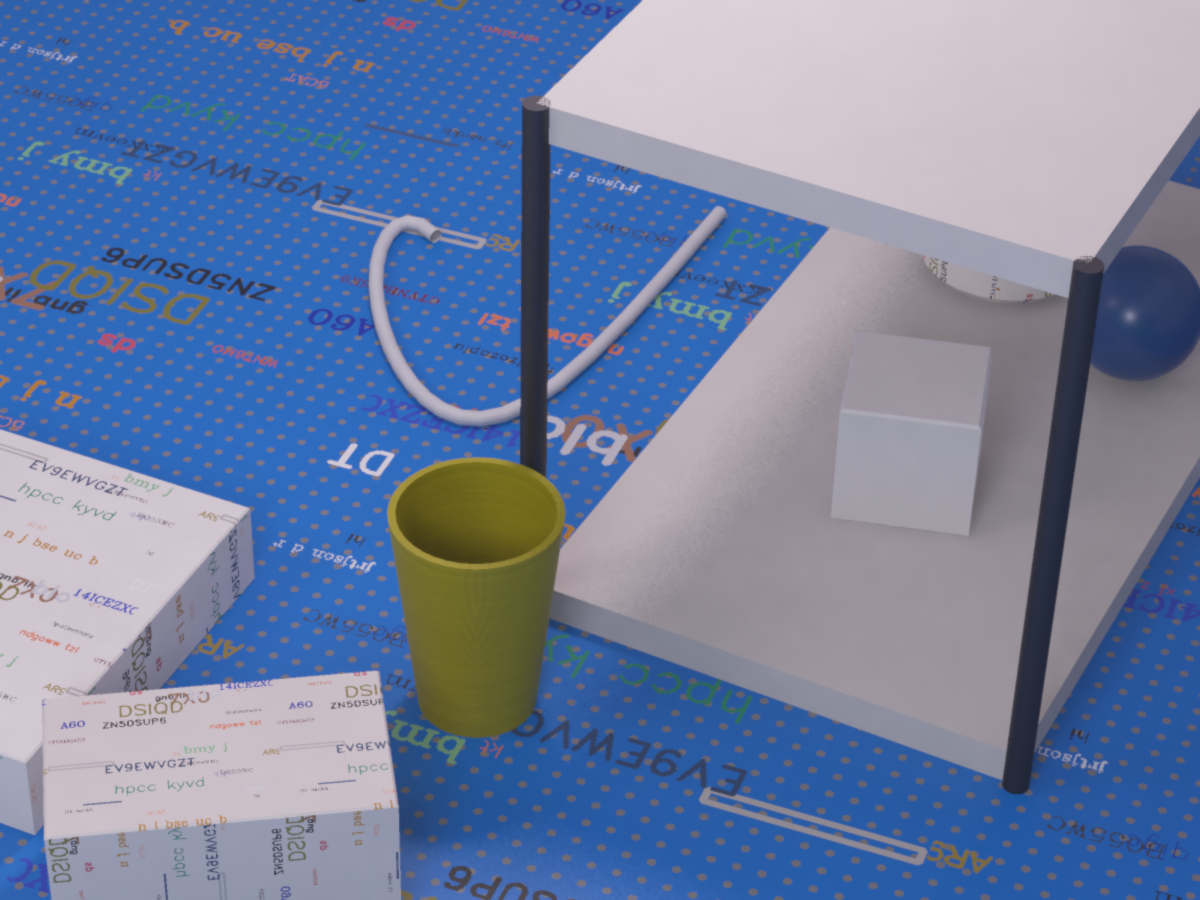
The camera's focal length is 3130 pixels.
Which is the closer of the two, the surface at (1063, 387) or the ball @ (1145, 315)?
The surface at (1063, 387)
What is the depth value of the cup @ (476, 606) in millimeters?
1158 millimeters
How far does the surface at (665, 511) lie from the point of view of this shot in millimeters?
1297 millimeters
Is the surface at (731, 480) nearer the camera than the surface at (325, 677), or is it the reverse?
The surface at (325, 677)
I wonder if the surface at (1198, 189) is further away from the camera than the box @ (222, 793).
Yes
